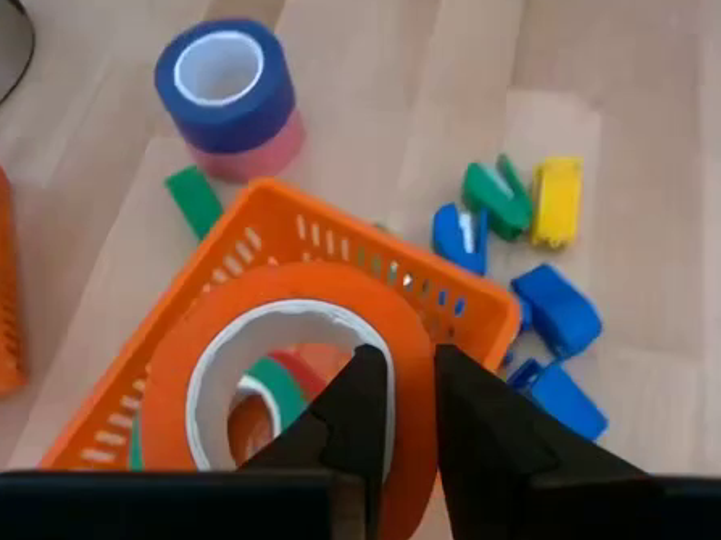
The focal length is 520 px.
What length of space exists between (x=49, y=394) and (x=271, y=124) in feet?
0.52

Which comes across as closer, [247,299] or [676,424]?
[247,299]

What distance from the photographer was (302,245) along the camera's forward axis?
0.22m

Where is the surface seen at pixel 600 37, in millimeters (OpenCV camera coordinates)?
(131, -126, 285)

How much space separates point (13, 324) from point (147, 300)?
0.198 ft

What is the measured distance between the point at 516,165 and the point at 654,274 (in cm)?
8.0

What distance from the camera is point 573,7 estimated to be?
0.29 m

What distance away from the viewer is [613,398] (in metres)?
0.21

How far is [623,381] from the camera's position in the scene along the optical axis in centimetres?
21.4

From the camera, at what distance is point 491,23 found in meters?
0.30

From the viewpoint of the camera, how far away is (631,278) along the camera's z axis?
0.759 feet

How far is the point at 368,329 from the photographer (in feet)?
0.34

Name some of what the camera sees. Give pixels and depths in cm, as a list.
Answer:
- blue-and-pink tape roll (223, 87): 23.7 cm
- small orange basket (471, 311): 18.4 cm
- orange tape roll (184, 405): 10.4 cm

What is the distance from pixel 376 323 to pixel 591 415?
129 mm

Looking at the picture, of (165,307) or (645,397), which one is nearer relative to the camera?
(165,307)

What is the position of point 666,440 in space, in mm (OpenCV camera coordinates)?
(121, 67, 204)

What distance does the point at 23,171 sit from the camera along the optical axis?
28.6 centimetres

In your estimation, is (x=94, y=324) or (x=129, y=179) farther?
(x=129, y=179)
